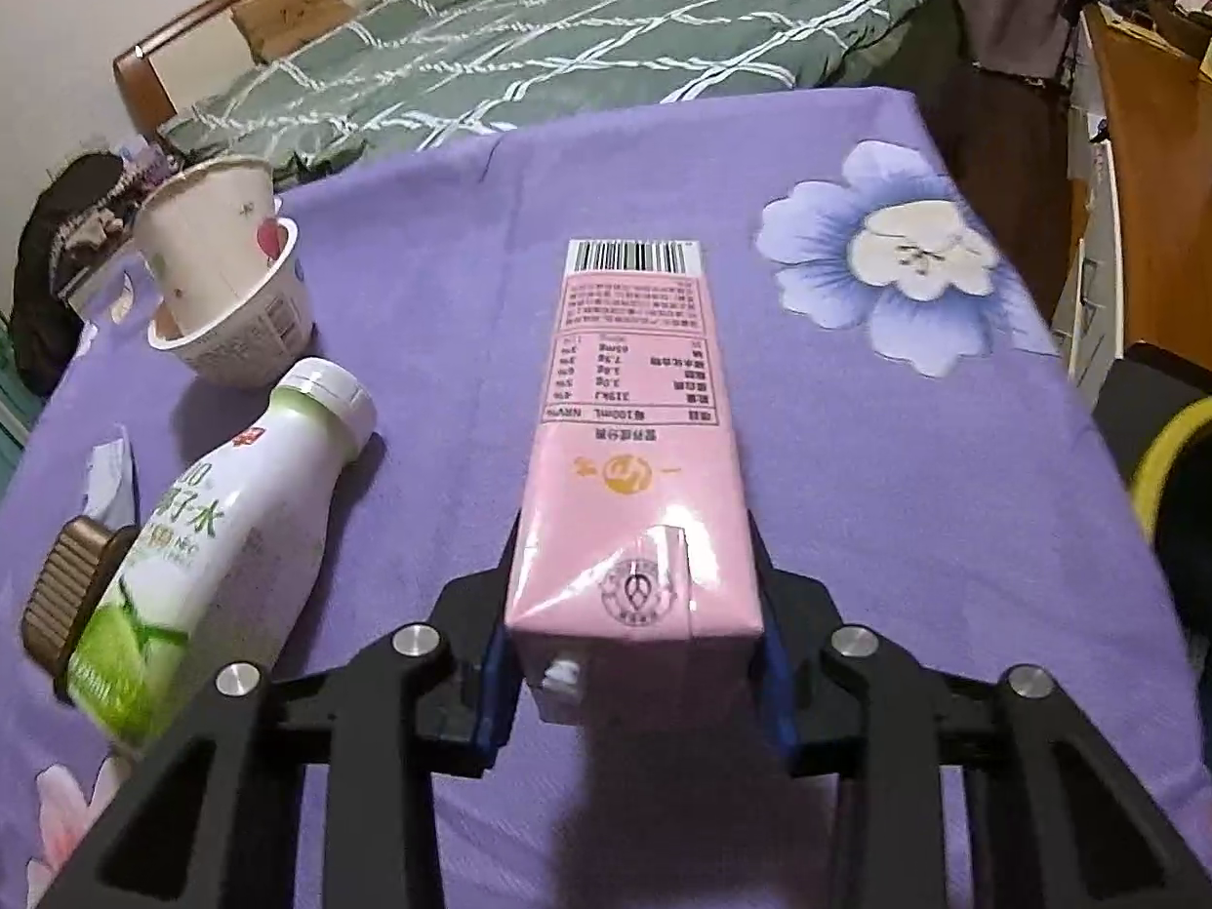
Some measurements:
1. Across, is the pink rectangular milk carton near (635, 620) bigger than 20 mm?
yes
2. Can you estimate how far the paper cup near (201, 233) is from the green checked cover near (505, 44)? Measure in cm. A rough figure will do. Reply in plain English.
Taking depth into account, the green checked cover near (505, 44) and the paper cup near (201, 233) are 124 cm apart.
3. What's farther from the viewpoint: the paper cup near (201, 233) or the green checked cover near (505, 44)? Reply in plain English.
For the paper cup near (201, 233) versus the green checked cover near (505, 44), the deeper object is the green checked cover.
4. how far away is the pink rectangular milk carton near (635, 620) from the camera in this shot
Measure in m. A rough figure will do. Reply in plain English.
The depth of the pink rectangular milk carton near (635, 620) is 0.08 m.
